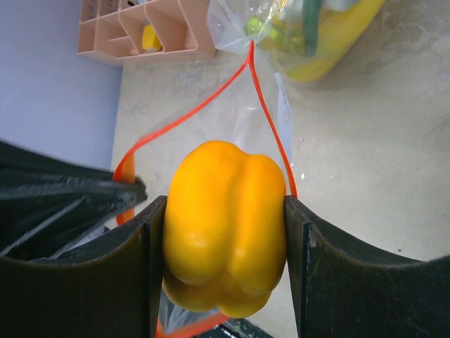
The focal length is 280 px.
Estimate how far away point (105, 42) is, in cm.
54.7
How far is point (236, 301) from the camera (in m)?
0.124
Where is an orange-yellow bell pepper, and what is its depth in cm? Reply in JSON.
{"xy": [223, 239], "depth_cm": 11.6}
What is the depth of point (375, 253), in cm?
7.5
